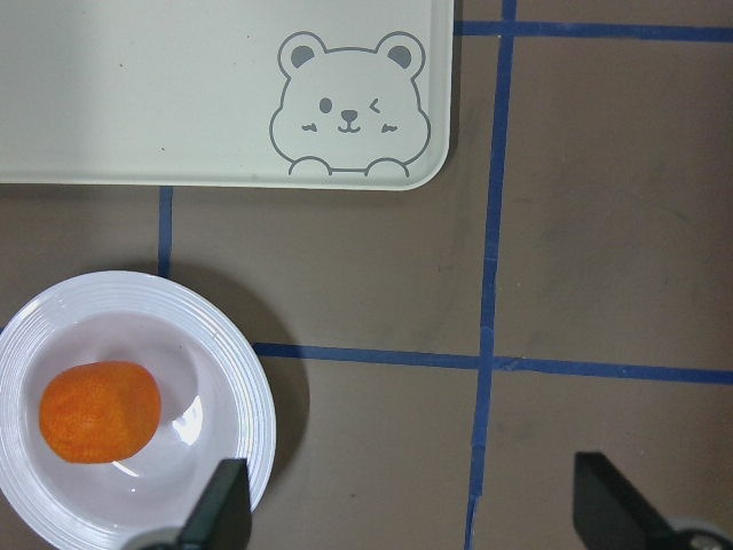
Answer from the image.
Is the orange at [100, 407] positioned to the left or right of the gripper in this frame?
Left.

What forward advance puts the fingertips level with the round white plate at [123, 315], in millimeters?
229 millimeters from the fingertips.

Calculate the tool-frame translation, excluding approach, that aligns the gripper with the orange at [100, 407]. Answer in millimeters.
The gripper should go 189 millimeters left and 50 millimeters down.

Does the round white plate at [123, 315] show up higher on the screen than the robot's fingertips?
Yes.

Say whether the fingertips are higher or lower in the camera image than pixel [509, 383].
In the camera image, the fingertips appear lower than pixel [509, 383].

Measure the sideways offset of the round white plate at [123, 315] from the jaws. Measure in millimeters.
Maybe 192 millimeters left.

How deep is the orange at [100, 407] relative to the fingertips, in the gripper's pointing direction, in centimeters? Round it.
Around 19 centimeters forward.

